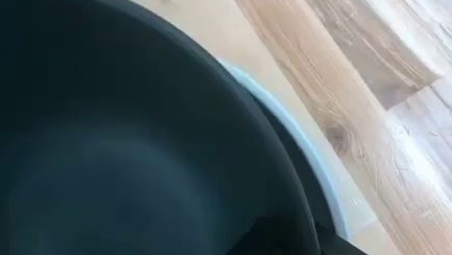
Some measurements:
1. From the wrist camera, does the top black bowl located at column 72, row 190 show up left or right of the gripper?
Easy: left.
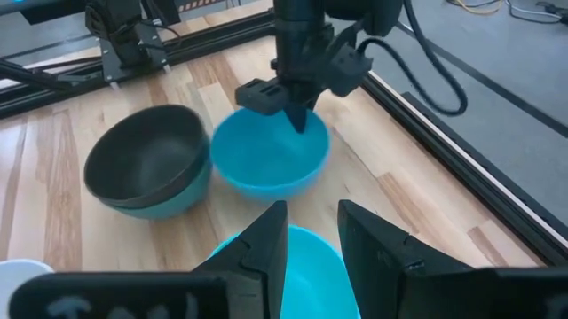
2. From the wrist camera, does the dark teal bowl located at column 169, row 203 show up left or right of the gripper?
Easy: left.
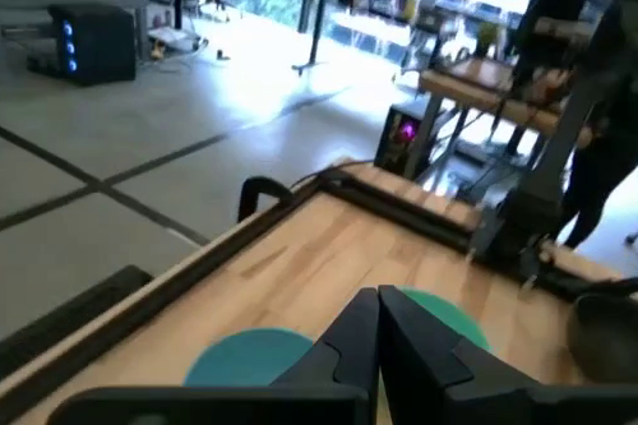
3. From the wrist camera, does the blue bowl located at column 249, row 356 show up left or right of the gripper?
Easy: left.
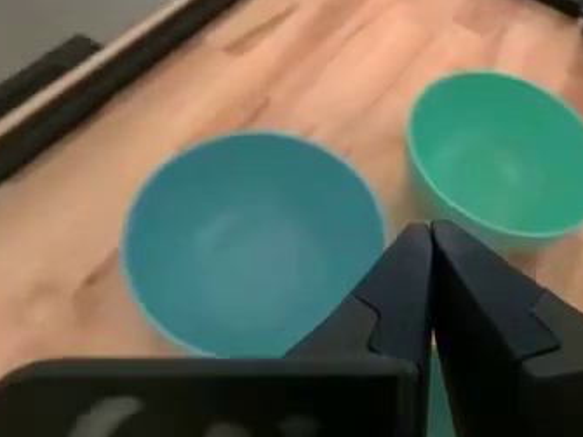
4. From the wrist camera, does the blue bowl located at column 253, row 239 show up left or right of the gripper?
Easy: left.
